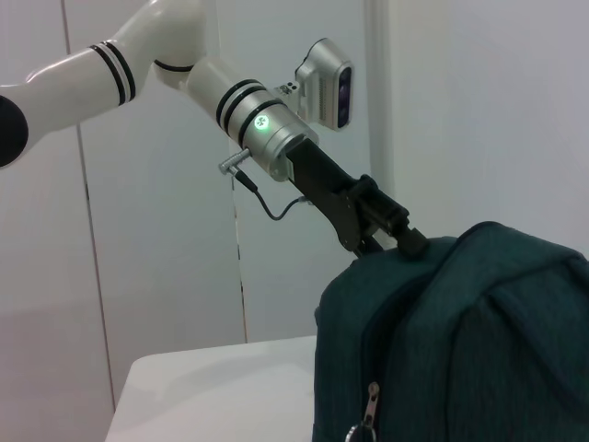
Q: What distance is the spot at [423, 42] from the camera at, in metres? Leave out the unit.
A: 1.10
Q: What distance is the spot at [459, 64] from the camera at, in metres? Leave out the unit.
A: 0.96
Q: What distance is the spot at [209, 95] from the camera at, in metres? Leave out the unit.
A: 0.62
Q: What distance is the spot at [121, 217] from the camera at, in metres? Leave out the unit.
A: 1.53
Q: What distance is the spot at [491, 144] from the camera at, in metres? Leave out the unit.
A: 0.88
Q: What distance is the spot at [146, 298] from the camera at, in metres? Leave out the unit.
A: 1.59
